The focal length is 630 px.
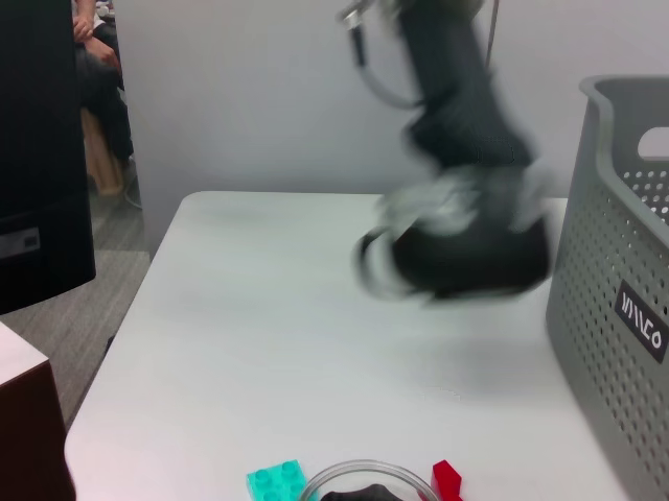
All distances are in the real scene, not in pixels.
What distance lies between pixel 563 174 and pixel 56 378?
4.324ft

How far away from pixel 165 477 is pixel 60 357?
1403 millimetres

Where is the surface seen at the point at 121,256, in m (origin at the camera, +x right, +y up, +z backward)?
(-0.711, -0.007, -2.064)

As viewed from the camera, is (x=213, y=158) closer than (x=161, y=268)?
No

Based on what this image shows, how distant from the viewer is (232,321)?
507 millimetres

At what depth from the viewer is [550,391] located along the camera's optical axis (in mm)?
443

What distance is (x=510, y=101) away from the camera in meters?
0.694

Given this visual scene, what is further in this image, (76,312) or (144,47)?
(76,312)

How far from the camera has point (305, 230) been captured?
0.642 m

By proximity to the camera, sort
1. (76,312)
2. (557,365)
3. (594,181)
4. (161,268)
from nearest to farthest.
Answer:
(594,181), (557,365), (161,268), (76,312)

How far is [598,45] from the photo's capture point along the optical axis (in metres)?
0.663

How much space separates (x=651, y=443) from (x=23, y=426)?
2.370ft

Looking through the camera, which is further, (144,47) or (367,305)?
(144,47)

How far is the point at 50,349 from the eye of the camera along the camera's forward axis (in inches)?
65.28

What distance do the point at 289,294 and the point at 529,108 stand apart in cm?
35.4

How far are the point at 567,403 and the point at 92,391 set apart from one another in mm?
323

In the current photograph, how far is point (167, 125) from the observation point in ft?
2.342

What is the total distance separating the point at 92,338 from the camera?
169.4cm

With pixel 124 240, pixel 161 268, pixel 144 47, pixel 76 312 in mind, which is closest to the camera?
pixel 161 268

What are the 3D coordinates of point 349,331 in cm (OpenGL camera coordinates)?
(0.7, -6.1, -49.8)

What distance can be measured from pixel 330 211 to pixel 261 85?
6.16 inches

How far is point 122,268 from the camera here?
6.540 ft

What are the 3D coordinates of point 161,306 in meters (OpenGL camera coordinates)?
(-0.148, -0.043, -0.524)
